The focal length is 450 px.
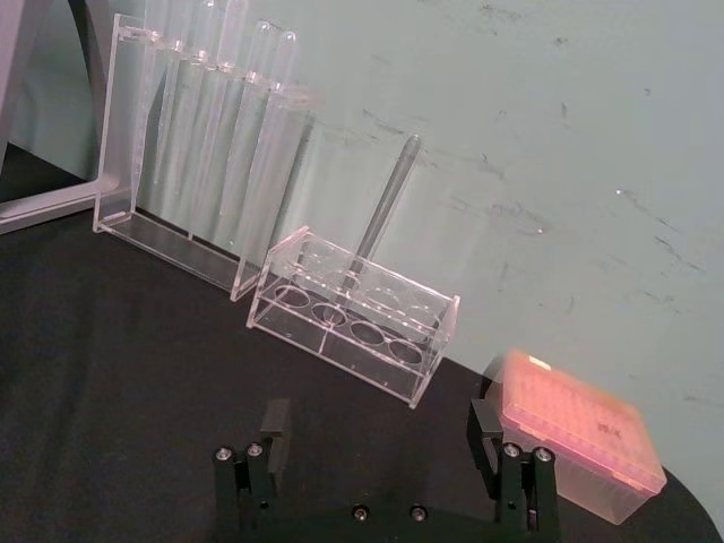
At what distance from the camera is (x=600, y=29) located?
307 millimetres

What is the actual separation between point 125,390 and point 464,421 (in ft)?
0.830

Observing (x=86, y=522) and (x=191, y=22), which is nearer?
(x=86, y=522)

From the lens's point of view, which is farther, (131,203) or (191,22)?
(131,203)

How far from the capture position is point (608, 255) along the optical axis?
358 mm

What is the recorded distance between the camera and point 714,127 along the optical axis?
0.307 metres

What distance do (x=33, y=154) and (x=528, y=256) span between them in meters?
0.538

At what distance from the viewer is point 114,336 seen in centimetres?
30.9

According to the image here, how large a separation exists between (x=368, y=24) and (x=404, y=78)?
5.0cm

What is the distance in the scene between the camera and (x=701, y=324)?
0.356 m

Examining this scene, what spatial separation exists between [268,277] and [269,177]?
0.308 ft

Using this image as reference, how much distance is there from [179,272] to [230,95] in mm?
161

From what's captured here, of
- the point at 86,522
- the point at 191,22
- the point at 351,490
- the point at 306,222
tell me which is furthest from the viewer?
the point at 306,222

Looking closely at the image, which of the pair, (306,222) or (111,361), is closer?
(111,361)

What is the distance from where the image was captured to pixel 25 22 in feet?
1.011

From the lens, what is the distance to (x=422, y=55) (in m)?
0.346

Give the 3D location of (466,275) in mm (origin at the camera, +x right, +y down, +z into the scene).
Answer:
(96, 3, 400)

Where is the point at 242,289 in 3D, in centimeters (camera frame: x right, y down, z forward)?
(-10.4, 1.5, 39.9)

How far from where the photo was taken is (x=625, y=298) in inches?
14.41

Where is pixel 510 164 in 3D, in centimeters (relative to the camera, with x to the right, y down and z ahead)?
(12.1, -8.6, 35.5)

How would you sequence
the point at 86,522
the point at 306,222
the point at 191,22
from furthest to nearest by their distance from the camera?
the point at 306,222
the point at 191,22
the point at 86,522

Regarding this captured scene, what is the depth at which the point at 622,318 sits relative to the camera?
1.221ft

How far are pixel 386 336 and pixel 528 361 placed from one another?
12.4cm
